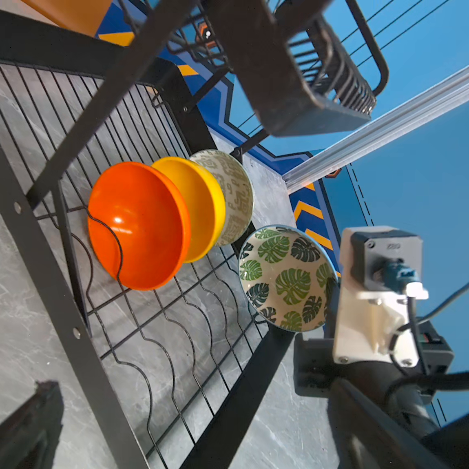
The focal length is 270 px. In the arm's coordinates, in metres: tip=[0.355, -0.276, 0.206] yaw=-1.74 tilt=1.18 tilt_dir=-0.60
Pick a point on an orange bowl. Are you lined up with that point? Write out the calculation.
Orange bowl: pixel (138, 224)
Going straight down, the gripper lands at: (25, 404)
Offset right in the picture ~ 0.046 m
Offset up in the picture ~ 0.150 m
Picture right, in the arm's axes = (cos(yaw), sin(yaw)) = (cos(-1.74), sin(-1.74)) = (-0.168, -0.986)
Picture up, in the arm's axes = (-sin(yaw), cos(yaw)) = (0.986, -0.168)
Move = offset right * picture right + offset up * picture up = 0.046 * (-0.168, -0.986) + 0.150 * (0.986, -0.168) = (0.140, -0.071) m
Target = tip + move = (0.355, -0.276) + (0.140, -0.071) = (0.495, -0.347) m
Length of the move = sqrt(0.140**2 + (-0.071)**2) = 0.157 m
Lined up (within 0.02 m)? 0.157 >= 0.02, so no
